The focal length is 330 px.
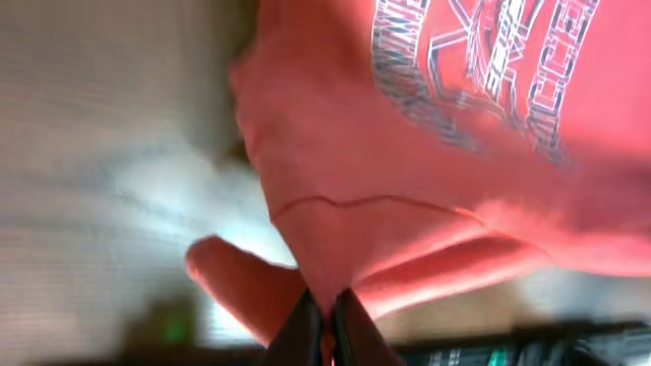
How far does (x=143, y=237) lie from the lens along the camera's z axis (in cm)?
25.7

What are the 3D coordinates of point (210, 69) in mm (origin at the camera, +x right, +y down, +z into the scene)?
(-86, -84, 241)

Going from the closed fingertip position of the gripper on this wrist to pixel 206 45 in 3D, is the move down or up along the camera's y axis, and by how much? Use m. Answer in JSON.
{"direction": "up", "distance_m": 0.133}

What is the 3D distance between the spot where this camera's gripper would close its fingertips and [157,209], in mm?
208

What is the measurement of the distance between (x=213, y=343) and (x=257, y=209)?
0.133 meters

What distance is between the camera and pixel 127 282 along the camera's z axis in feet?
0.861

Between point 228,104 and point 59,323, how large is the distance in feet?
0.708

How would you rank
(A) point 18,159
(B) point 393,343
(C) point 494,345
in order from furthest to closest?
1. (C) point 494,345
2. (B) point 393,343
3. (A) point 18,159

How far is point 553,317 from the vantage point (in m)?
0.452

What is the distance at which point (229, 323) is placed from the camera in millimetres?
300

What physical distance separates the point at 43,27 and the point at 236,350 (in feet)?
0.954

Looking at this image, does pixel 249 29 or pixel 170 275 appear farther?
pixel 170 275

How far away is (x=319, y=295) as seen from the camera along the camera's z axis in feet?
0.264

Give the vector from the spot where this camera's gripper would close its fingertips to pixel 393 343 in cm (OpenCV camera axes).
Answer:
(7.4, 14.6, 27.5)

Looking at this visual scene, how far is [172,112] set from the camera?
0.241m

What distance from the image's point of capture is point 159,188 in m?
0.252

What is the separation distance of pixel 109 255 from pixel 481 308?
15.67 inches

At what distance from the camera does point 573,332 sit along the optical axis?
0.464 meters

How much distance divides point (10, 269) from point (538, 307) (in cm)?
55.6

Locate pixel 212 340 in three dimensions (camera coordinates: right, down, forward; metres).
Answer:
(-0.106, 0.143, 0.299)

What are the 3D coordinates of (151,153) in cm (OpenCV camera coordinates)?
(-13.1, -2.3, 24.3)

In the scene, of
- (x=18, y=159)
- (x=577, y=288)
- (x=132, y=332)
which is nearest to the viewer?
(x=18, y=159)

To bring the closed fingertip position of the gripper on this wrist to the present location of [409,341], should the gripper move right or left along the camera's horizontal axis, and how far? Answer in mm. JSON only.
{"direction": "right", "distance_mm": 94}

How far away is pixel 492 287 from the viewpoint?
15.63 inches

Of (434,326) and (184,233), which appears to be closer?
(184,233)

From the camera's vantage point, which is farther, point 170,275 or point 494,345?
point 494,345

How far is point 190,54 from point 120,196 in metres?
0.117
